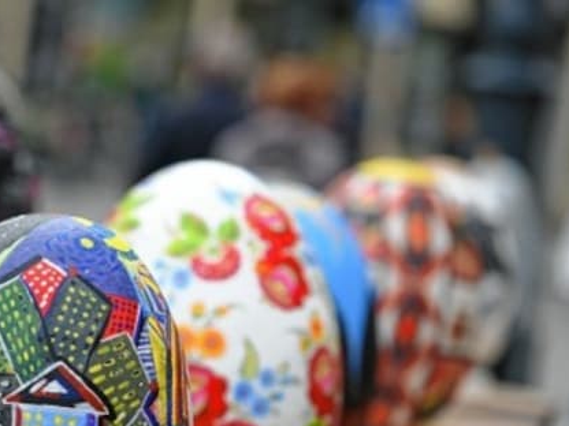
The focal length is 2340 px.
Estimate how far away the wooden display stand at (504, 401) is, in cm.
880.1
